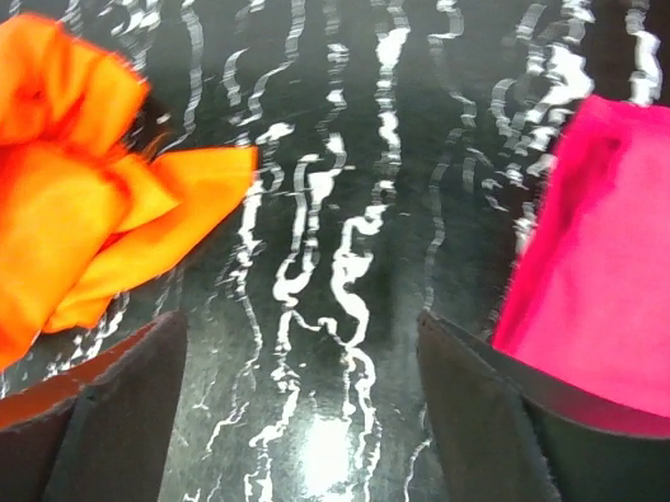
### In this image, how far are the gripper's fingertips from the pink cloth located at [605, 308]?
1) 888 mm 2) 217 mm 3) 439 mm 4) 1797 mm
2

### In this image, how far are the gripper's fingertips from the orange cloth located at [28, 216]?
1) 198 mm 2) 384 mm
1

